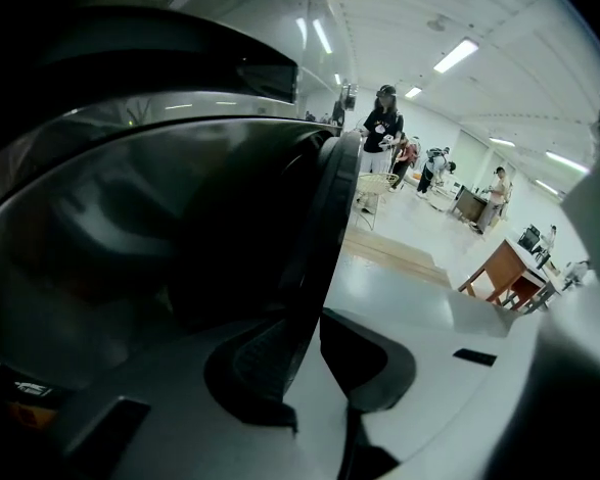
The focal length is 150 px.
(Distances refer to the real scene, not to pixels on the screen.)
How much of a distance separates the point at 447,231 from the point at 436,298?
7.523 feet

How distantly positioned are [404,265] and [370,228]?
0.774 meters

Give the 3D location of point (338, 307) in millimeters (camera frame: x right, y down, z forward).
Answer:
(197, 351, 743)

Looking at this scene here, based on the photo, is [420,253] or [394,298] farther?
[420,253]

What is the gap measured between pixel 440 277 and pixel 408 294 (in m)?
0.634

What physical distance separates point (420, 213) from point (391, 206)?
67.1cm

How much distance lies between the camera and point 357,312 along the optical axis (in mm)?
728

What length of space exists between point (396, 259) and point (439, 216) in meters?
2.664

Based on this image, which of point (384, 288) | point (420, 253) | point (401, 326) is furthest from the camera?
point (420, 253)

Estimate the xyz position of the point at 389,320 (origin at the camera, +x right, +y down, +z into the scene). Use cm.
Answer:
(47.3, 43.0, 69.6)

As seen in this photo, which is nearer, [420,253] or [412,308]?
[412,308]

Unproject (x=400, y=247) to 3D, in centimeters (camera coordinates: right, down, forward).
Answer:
(105.2, 8.5, 144.8)

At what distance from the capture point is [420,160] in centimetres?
328.8

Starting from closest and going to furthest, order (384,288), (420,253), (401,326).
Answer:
1. (401,326)
2. (384,288)
3. (420,253)

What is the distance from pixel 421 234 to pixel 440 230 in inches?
27.08

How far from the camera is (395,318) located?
0.704m

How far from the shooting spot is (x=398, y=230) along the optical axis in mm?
1921

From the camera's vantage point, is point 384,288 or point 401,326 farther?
point 384,288

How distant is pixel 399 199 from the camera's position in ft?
9.580

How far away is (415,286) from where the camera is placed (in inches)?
34.30

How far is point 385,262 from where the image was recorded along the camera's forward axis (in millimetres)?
1157

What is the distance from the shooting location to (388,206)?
2.505 meters

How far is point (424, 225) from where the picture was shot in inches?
85.55
